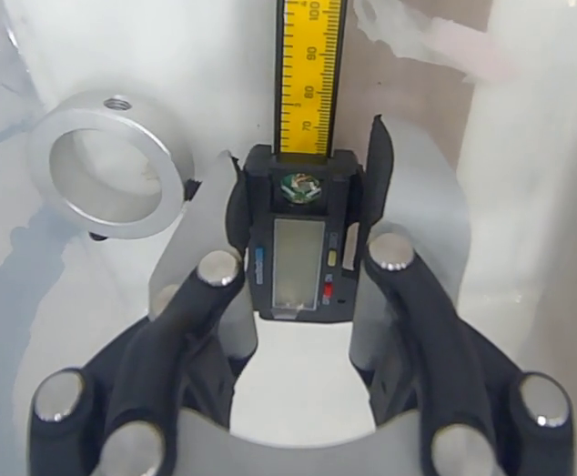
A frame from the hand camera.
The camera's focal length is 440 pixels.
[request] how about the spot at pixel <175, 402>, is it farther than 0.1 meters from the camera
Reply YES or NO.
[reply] NO
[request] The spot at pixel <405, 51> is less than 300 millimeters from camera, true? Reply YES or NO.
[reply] YES
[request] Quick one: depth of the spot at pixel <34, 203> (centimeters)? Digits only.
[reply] 14.8
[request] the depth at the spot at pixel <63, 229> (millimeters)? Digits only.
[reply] 161
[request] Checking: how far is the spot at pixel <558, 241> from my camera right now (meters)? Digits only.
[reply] 0.153
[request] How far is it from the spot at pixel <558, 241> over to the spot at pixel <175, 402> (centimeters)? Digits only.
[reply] 14.2
